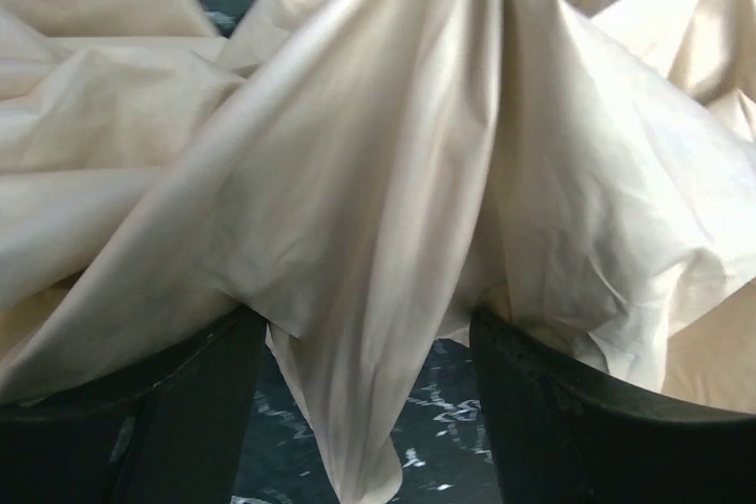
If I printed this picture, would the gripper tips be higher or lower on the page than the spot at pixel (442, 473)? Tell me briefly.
The gripper tips are higher in the picture.
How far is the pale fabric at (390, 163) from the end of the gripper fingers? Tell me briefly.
The distance from the fingertips to the pale fabric at (390, 163) is 5.2 cm.
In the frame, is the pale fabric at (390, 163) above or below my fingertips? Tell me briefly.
The pale fabric at (390, 163) appears above the fingertips in the frame.
